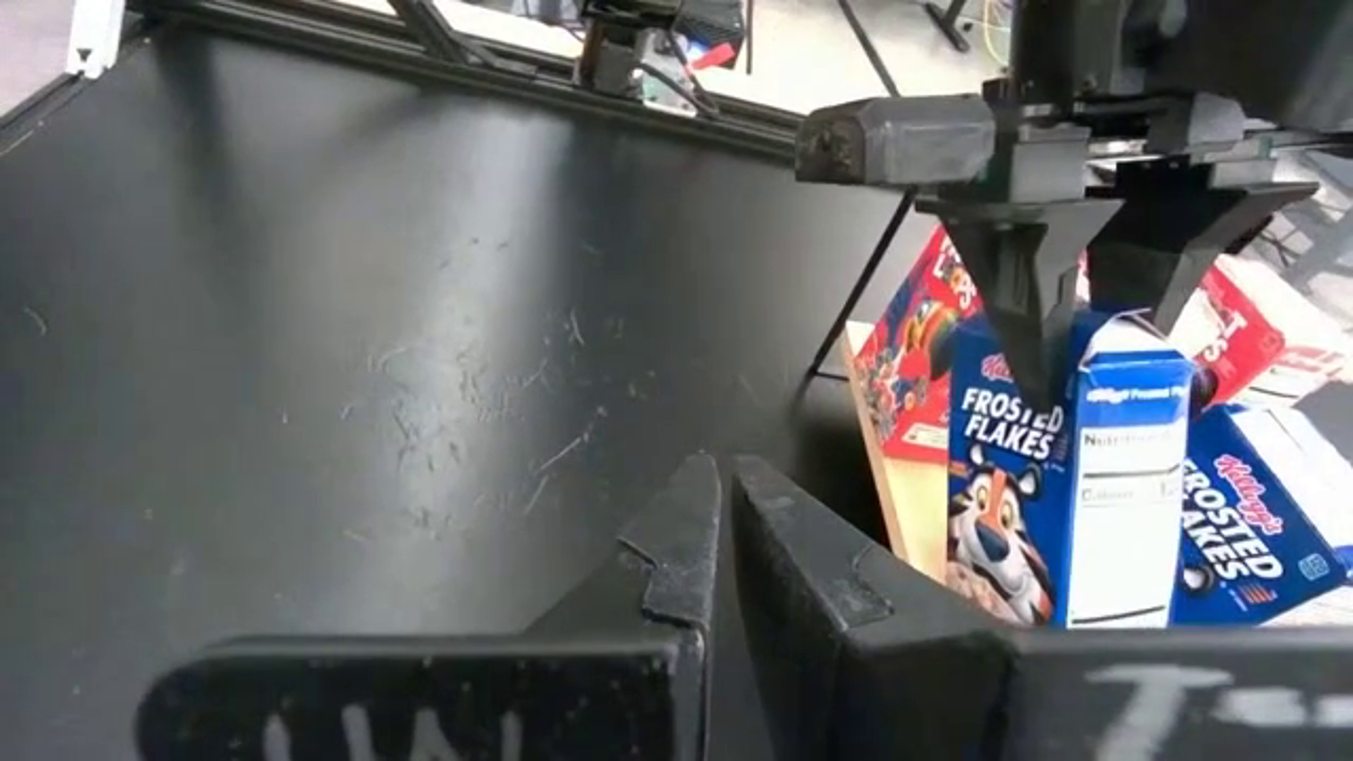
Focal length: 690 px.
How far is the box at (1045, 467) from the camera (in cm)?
23.1
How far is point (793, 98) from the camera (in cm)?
73.5
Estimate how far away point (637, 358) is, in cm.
43.1
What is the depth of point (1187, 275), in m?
0.210
